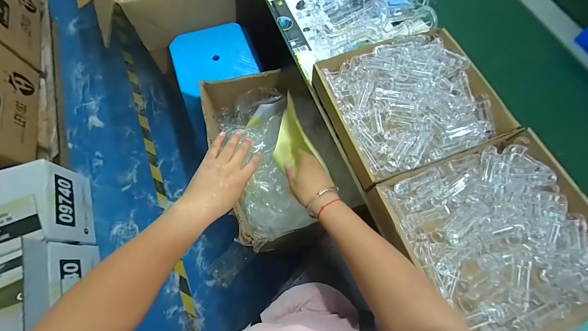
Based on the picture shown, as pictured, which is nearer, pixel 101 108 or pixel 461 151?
pixel 461 151

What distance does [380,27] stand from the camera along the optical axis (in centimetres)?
55.9

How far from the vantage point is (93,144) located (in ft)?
4.358

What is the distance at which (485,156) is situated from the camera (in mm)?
463

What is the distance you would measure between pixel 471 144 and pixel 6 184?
1.495 metres

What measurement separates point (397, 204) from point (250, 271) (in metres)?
0.839

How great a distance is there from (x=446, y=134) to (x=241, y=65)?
702mm

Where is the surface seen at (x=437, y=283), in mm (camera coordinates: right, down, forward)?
(218, 180, 391)

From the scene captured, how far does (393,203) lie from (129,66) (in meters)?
1.681

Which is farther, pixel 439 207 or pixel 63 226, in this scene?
pixel 63 226

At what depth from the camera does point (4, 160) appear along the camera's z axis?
1019 mm

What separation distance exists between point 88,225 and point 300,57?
1.167 m

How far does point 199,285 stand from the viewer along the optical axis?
109.2cm

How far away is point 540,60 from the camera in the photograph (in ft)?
2.812

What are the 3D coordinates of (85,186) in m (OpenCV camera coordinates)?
(-0.978, 0.096, 1.204)

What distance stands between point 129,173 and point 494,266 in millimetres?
1401

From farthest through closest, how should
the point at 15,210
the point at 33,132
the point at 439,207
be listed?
1. the point at 33,132
2. the point at 15,210
3. the point at 439,207

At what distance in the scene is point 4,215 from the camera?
90.1 centimetres

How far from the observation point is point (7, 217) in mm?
904

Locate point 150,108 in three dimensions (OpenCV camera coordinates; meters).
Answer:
(-0.785, -0.311, 1.401)

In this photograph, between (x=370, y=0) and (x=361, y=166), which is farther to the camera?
(x=370, y=0)

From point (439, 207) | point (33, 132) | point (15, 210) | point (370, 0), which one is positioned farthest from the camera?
point (33, 132)

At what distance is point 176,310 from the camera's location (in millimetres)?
1057
